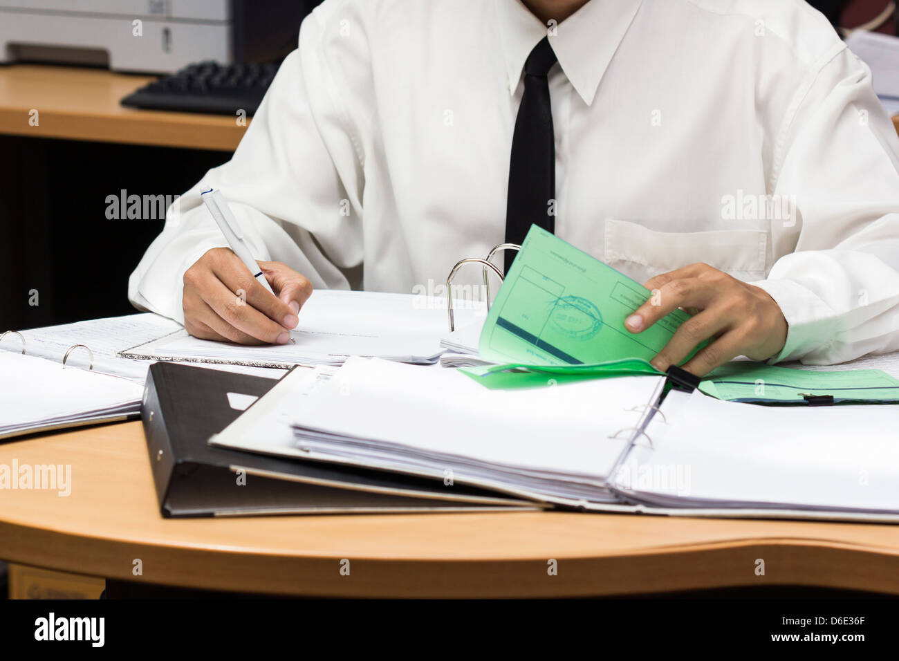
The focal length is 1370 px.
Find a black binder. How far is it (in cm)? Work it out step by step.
Pixel: (265, 476)
Edges: (144, 424), (532, 508)
Span in the image = sqrt((532 - 144)^2 + (508 - 424)^2) = 397 px
Physical span ≈ 28.9 cm
Depth = focal length * physical span / span in the image = 1370 * 28.9 / 397 = 99.7 cm
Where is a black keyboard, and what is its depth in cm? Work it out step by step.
Pixel: (207, 89)
Edges: (122, 100), (274, 77)
Span in the image = sqrt((274 - 122)^2 + (100 - 77)^2) = 154 px
Physical span ≈ 21.8 cm
Depth = focal length * physical span / span in the image = 1370 * 21.8 / 154 = 193.9 cm
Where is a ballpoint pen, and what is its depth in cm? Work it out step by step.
Pixel: (233, 233)
Edges: (207, 190), (272, 294)
Span in the image = sqrt((272 - 207)^2 + (294 - 190)^2) = 123 px
Physical span ≈ 12.0 cm
Depth = focal length * physical span / span in the image = 1370 * 12.0 / 123 = 133.7 cm
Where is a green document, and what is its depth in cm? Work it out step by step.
Pixel: (568, 310)
Edges: (494, 301), (680, 325)
Span in the image = sqrt((680 - 494)^2 + (325 - 301)^2) = 188 px
Physical span ≈ 16.0 cm
Depth = focal length * physical span / span in the image = 1370 * 16.0 / 188 = 116.6 cm
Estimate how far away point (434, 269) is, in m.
1.66
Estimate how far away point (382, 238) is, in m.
1.71
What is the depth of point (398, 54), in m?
1.64
